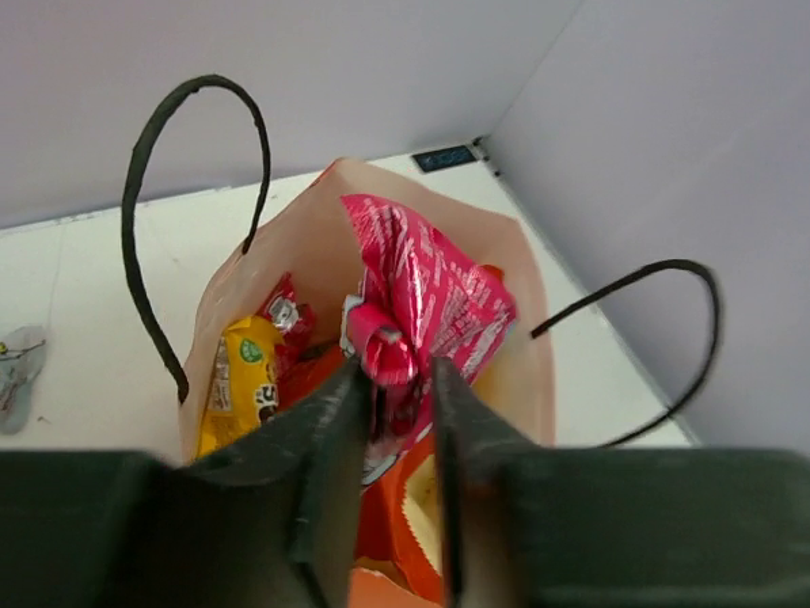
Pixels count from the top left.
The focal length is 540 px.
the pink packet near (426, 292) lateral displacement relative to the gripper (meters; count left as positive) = -0.007
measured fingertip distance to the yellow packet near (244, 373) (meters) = 0.164
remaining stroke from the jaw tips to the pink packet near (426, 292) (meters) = 0.013
